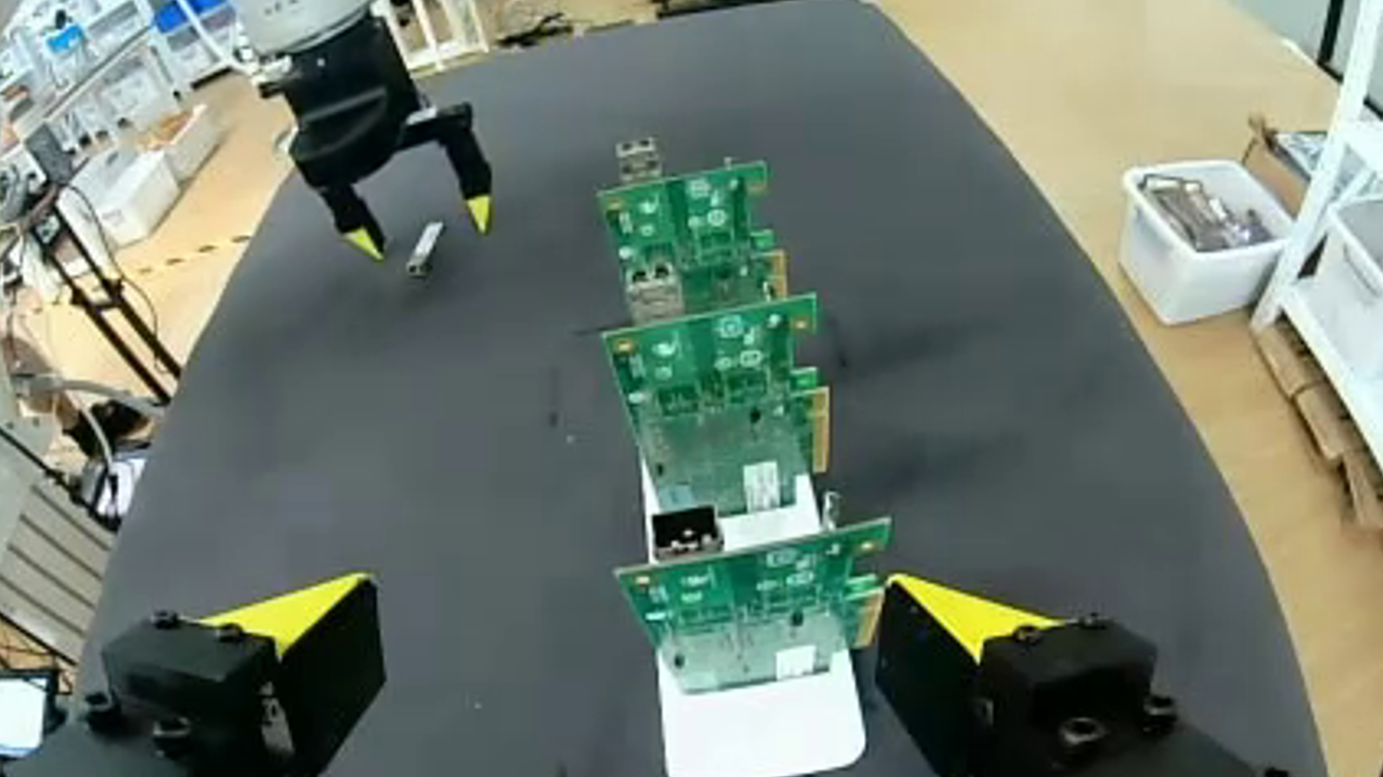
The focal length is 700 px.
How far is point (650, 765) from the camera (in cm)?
24.2
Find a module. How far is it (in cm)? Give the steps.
Position in the image: (732, 424)
Endpoints: (634, 430), (827, 394)
Size in the image = √((827 - 634)² + (430 - 394)²) = 196 px
Actual size ≈ 6.7 cm
Distance from the camera = focal length · actual size / size in the image = 700 · 6.7 / 196 = 23.9 cm
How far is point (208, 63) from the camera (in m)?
3.39
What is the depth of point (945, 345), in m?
0.36
